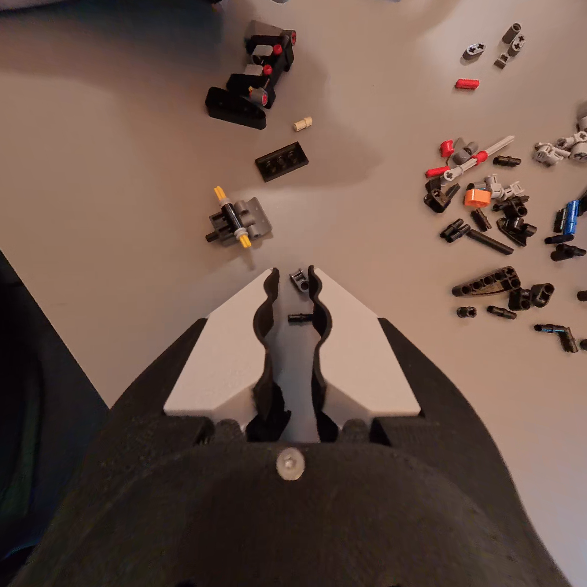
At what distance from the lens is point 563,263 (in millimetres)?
168

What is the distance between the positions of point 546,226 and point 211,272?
0.753 feet

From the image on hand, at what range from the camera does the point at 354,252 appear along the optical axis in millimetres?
161

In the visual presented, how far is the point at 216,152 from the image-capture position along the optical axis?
0.163 metres

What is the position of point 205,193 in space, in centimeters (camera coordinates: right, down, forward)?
(-5.7, -6.5, 16.0)

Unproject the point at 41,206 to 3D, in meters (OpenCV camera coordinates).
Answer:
(-0.156, -0.054, 0.152)

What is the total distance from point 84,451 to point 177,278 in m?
0.202

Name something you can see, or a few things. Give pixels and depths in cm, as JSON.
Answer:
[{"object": "yellow axle", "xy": [245, 241], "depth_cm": 14.0}, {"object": "black pin", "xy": [298, 317], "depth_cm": 14.9}, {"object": "black plate", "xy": [281, 161], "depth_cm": 16.4}, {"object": "small grey connector", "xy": [300, 280], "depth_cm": 15.3}, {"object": "black-red sub-assembly", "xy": [254, 76], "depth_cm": 15.7}]

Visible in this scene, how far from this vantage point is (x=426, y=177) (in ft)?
0.557

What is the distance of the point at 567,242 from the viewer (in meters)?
0.170

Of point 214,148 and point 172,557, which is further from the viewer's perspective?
point 214,148

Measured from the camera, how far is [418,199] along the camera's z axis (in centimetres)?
16.8

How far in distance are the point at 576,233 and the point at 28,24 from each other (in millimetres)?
398

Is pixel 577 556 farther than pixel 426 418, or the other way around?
pixel 577 556

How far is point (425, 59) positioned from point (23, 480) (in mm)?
445

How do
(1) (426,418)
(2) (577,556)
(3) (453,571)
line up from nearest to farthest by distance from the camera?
(3) (453,571) → (1) (426,418) → (2) (577,556)

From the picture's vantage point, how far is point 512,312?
6.16 inches

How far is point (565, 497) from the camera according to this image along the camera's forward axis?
0.494 feet
